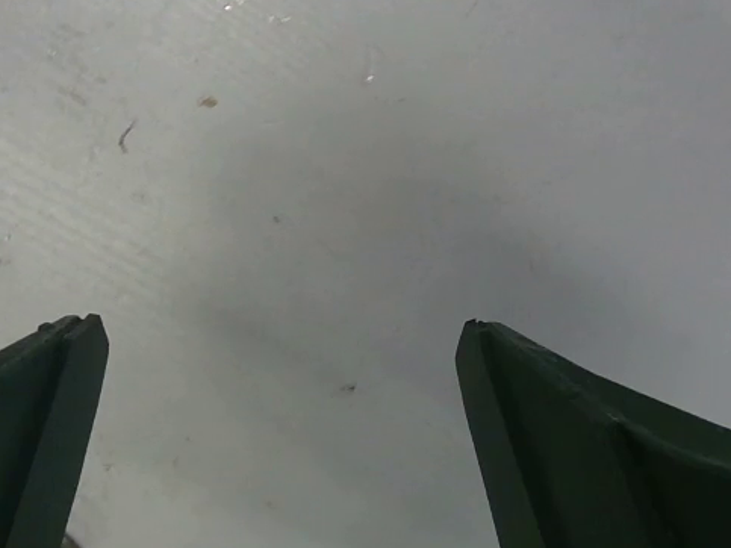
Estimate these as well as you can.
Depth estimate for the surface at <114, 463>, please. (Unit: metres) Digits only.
0.23
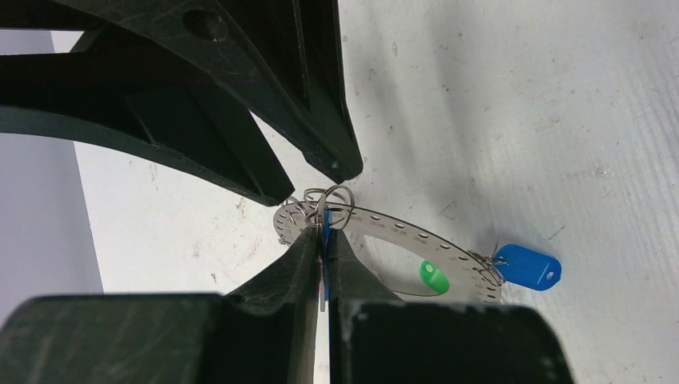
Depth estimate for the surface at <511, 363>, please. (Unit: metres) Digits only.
0.03
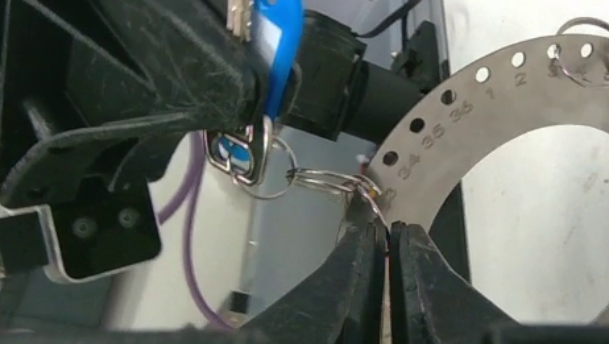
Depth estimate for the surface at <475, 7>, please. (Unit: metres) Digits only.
0.46
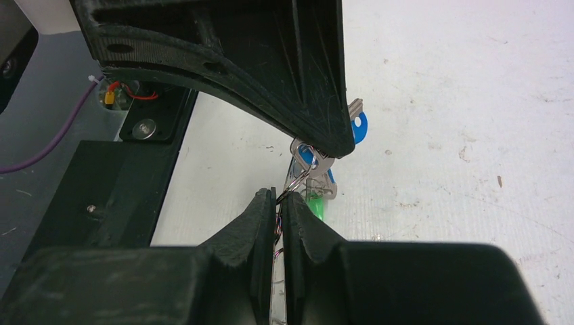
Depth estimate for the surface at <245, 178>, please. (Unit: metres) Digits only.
0.32
